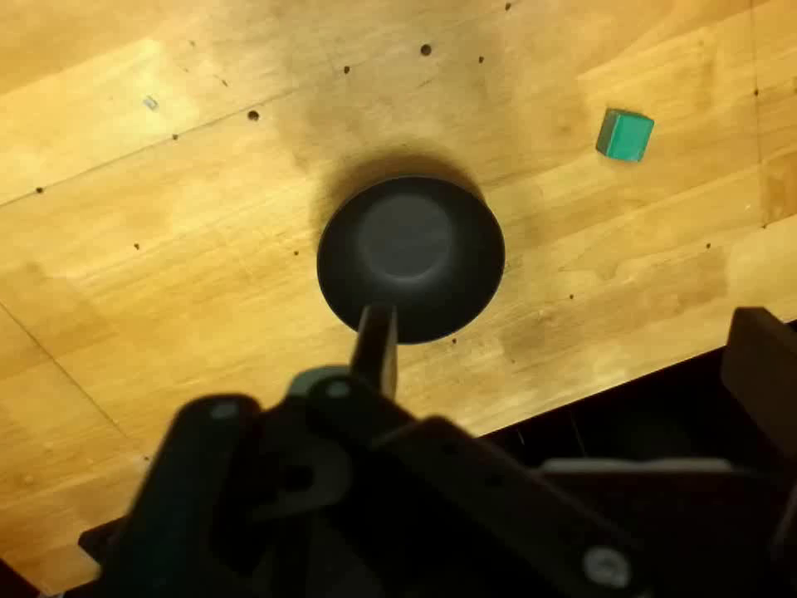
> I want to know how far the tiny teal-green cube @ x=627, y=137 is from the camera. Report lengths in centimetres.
Around 56.4 cm
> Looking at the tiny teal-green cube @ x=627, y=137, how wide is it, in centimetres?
Around 4.6 cm
